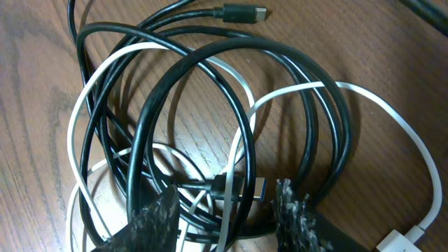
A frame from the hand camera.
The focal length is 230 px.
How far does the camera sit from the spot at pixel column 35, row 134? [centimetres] Roughly 18.1 cm.
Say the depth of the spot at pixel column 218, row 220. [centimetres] About 13.1 cm.
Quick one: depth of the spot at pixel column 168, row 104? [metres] Maybe 0.158 m.
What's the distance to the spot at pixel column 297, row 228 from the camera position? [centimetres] The spot at pixel column 297, row 228 sits about 6.6 cm away.
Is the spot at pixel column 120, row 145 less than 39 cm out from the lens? Yes.
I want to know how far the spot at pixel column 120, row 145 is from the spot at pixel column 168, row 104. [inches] roughly 1.7 in
